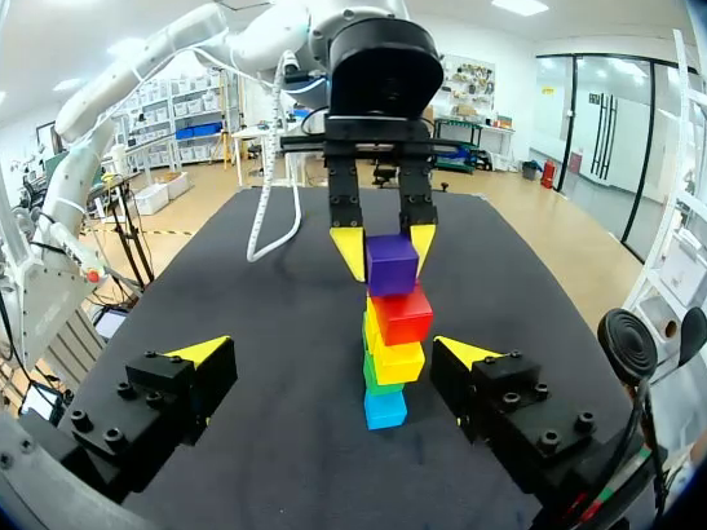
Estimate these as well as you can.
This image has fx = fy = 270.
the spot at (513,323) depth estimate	0.31 meters
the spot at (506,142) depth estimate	3.89 meters
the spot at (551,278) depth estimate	0.39 meters
